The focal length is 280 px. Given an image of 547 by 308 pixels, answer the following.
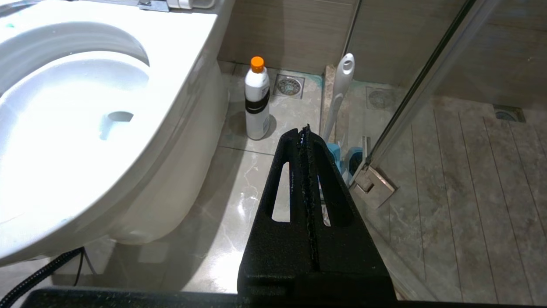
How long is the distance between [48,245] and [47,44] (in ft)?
1.248

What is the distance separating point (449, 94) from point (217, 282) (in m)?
0.581

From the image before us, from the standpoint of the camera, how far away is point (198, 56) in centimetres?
44.8

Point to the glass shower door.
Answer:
(420, 83)

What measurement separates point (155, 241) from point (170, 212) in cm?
9.4

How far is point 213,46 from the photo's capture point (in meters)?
0.486

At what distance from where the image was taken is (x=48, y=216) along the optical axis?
308 mm

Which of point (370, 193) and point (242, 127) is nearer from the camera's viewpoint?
point (370, 193)

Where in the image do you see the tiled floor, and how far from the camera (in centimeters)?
(236, 214), 70.8 centimeters

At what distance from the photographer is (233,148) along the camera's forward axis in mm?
794

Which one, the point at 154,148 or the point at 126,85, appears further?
the point at 126,85

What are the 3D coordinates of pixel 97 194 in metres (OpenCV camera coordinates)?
(-0.204, 0.047, 0.324)

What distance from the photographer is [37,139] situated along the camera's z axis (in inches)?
19.16

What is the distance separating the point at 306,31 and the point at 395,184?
57.7 cm

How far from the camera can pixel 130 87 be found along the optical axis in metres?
0.579

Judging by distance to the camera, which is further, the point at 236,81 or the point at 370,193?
the point at 236,81

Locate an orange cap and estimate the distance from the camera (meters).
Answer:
(257, 64), 0.631 meters

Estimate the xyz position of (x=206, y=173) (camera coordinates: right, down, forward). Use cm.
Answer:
(-18.1, 4.9, 75.3)

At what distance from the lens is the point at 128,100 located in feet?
1.962

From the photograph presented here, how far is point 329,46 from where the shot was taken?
0.857 meters
